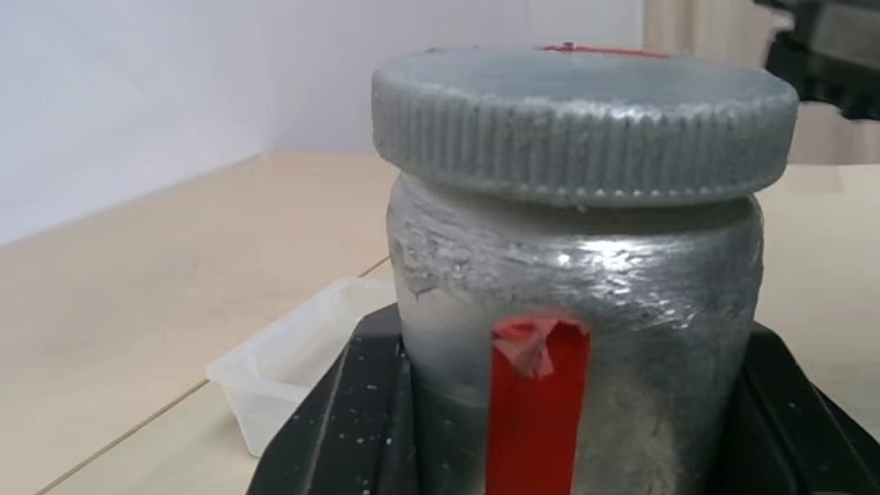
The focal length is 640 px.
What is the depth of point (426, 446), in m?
0.07
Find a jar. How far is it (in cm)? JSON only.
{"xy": [574, 188], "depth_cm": 5.6}
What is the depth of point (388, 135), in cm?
6.4
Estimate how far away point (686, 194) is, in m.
0.06
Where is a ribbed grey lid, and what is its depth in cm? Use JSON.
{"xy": [585, 129], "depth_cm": 5.5}
